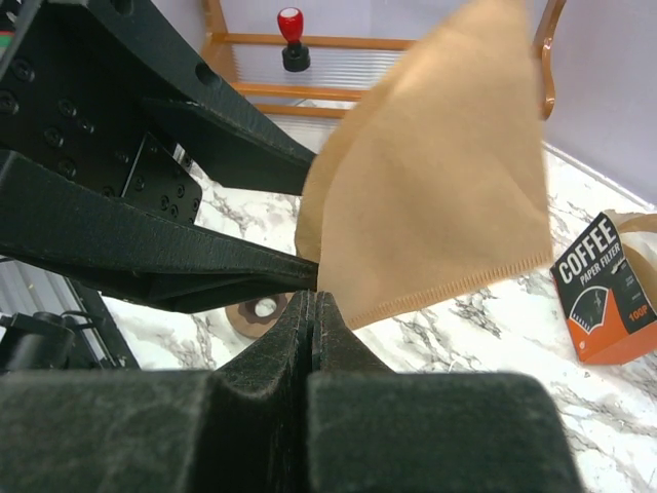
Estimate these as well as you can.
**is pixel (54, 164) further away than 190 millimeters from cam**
No.

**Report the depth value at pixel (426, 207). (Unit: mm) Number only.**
141

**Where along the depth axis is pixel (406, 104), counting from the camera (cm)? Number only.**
13

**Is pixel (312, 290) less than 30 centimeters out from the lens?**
Yes.

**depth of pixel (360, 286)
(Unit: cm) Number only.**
15

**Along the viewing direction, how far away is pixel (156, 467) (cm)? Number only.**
3

